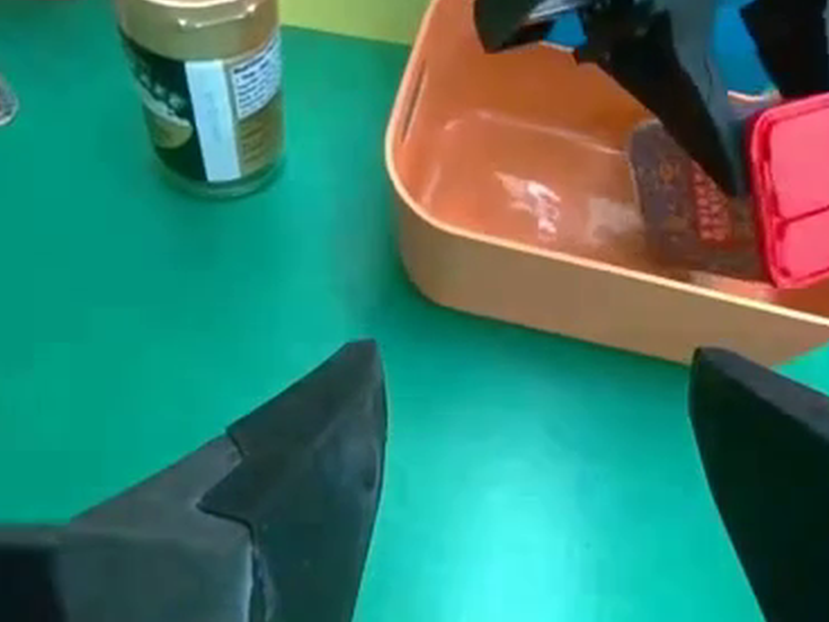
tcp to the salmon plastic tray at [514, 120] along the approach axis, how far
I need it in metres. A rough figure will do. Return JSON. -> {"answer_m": 0.29}
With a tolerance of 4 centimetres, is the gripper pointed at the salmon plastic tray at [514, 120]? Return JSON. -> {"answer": true}
